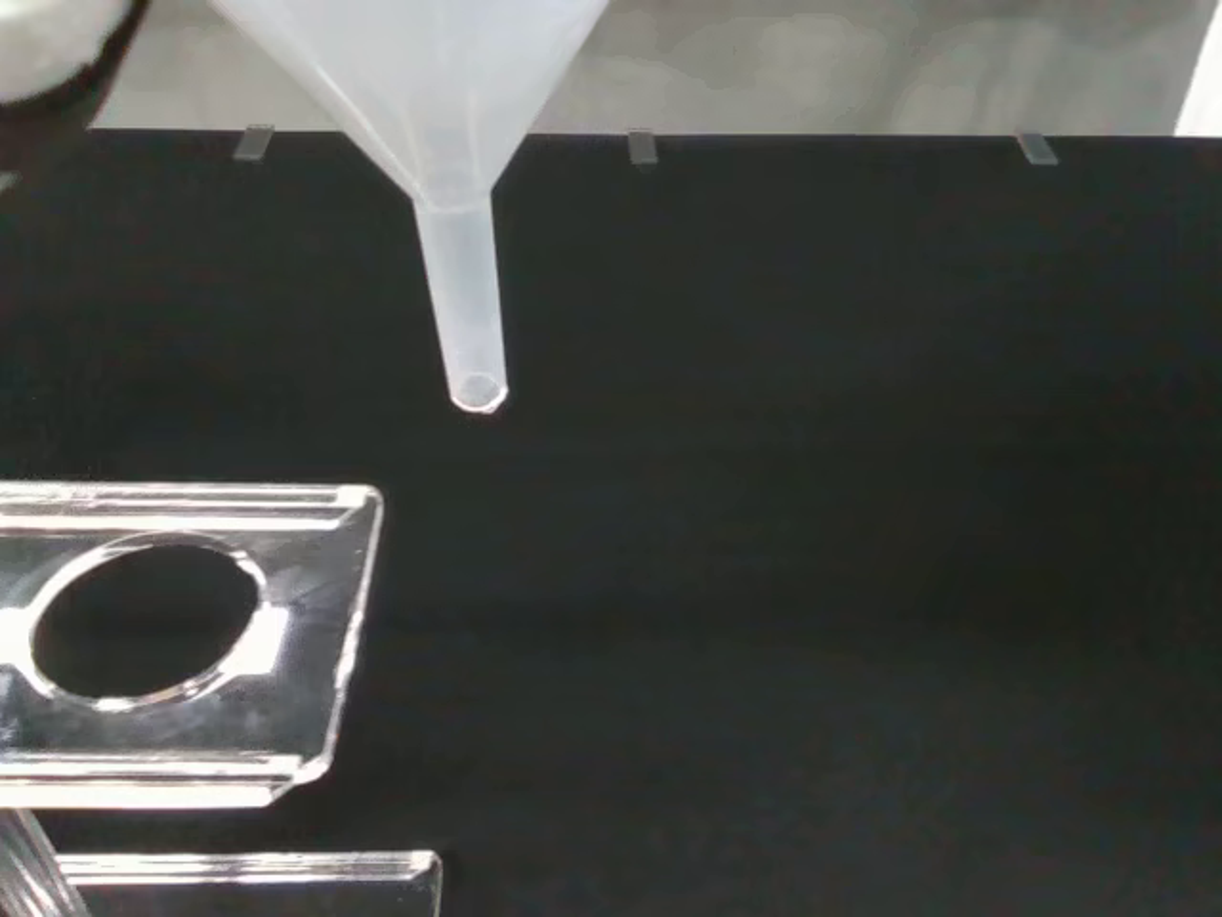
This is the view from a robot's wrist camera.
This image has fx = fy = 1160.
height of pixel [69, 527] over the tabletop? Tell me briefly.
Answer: Measured up from the tabletop, pixel [69, 527] is at 18.5 cm.
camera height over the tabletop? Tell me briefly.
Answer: The lens's height over the tabletop is 37.3 cm.
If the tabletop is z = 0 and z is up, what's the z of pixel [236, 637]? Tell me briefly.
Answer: Measured up from the tabletop, pixel [236, 637] is at 18.6 cm.
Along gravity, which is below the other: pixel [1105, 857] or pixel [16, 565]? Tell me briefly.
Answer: Of pixel [1105, 857] and pixel [16, 565], pixel [1105, 857] is lower.
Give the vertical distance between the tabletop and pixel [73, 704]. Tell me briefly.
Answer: Measured up from the tabletop, pixel [73, 704] is at 18.7 cm.
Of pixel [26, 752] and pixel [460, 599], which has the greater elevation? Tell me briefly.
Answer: Of pixel [26, 752] and pixel [460, 599], pixel [26, 752] is higher.
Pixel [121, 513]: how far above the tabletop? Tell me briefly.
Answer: Measured up from the tabletop, pixel [121, 513] is at 18.4 cm.
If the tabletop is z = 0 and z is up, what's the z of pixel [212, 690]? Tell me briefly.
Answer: Pixel [212, 690] is 18.8 cm above the tabletop.
